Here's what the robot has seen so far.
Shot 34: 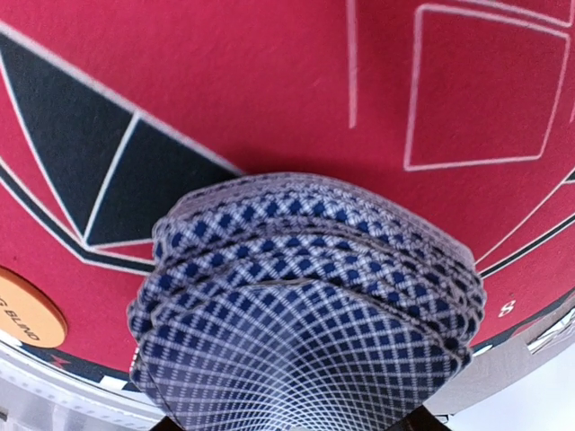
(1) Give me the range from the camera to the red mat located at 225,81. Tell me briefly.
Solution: Somewhere near 1.9 in.
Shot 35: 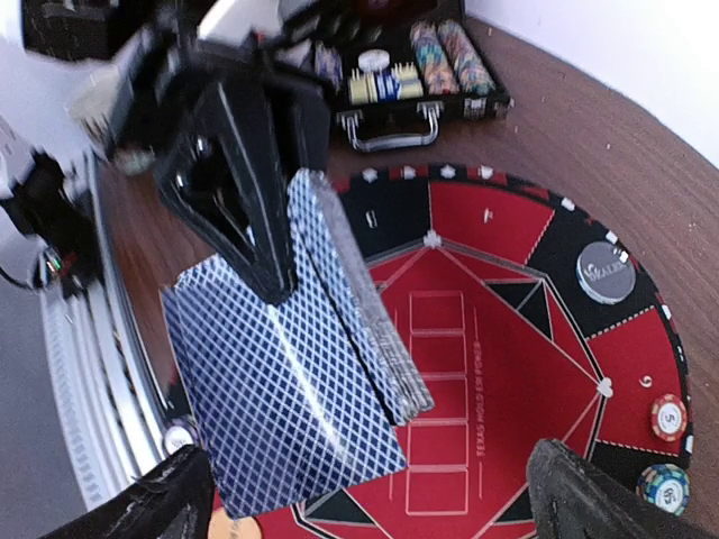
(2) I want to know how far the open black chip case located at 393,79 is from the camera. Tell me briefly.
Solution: It's 17.7 in away.
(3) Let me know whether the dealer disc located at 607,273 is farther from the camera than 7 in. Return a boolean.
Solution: true
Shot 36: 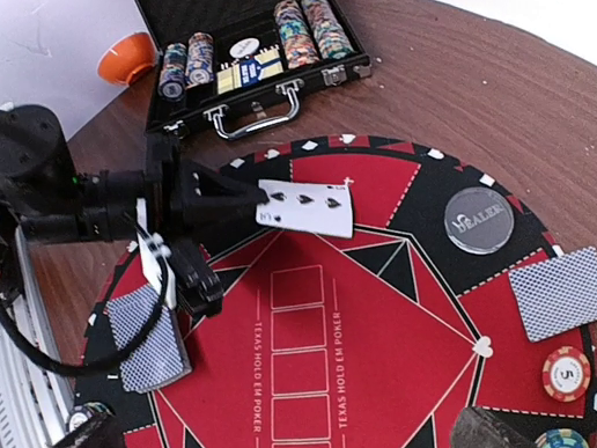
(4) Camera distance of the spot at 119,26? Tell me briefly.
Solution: The spot at 119,26 sits about 23.3 in away.
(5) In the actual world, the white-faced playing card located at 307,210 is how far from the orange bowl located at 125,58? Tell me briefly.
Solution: The distance is about 18.0 in.
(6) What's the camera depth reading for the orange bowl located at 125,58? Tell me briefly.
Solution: The camera is 22.8 in from the orange bowl located at 125,58.
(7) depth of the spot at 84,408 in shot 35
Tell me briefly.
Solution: 12.2 in.
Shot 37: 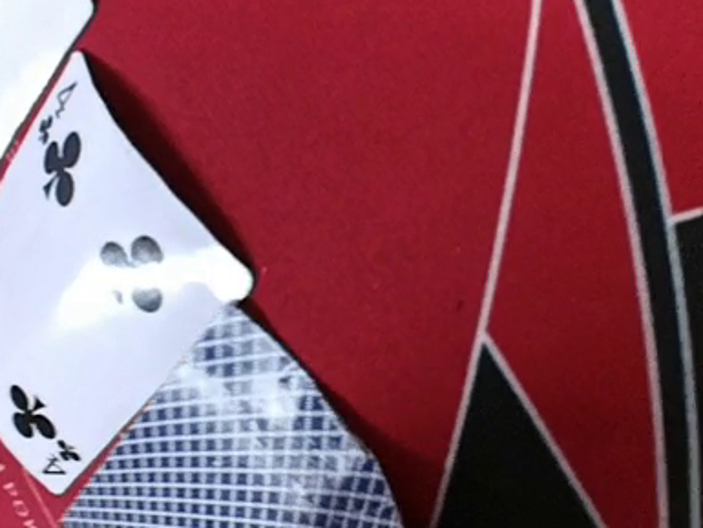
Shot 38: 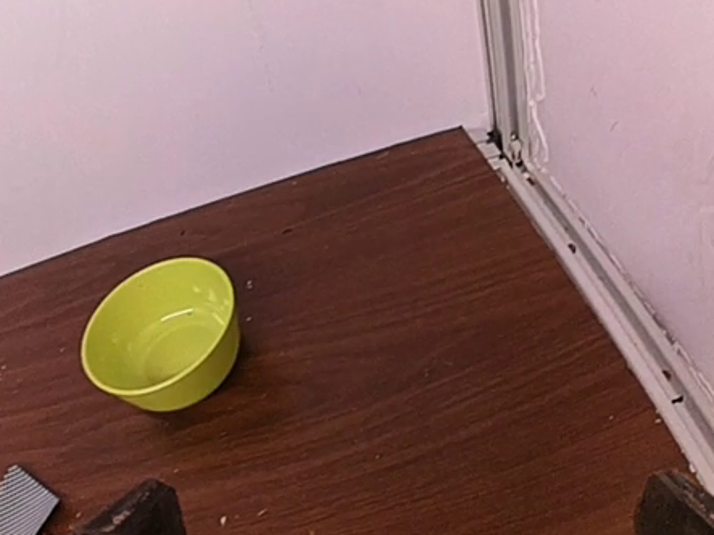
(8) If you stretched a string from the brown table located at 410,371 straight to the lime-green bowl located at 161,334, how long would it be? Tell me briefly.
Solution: 7.1 in or so.
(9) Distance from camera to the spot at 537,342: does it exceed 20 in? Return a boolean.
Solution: false
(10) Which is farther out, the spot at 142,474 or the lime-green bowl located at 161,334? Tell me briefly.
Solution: The lime-green bowl located at 161,334 lies farther out.
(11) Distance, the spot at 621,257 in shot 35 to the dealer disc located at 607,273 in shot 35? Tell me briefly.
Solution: 1.1 in
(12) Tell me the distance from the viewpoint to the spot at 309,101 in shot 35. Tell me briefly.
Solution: Somewhere near 5.8 in.
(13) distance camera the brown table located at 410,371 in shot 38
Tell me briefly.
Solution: It's roughly 12.9 in from the lens.
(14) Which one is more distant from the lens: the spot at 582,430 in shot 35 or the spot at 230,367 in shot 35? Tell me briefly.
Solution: The spot at 582,430 in shot 35, it's more distant.
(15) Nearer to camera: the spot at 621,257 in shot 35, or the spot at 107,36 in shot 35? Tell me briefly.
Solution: The spot at 107,36 in shot 35 is nearer.
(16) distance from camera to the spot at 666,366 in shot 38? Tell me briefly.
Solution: It's roughly 12.8 in from the lens.
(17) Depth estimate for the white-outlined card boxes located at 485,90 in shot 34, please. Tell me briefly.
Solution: The camera is 2.0 in from the white-outlined card boxes located at 485,90 in shot 34.
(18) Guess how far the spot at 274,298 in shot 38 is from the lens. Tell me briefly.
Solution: Somewhere near 15.8 in.
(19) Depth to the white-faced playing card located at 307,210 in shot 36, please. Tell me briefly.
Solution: Somewhere near 14.0 in.
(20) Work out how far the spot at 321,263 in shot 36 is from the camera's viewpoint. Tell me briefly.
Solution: The camera is 13.4 in from the spot at 321,263 in shot 36.
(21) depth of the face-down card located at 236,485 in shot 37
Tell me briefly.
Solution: It's roughly 4.1 in from the lens.
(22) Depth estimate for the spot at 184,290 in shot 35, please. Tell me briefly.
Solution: Estimated at 5.7 in.
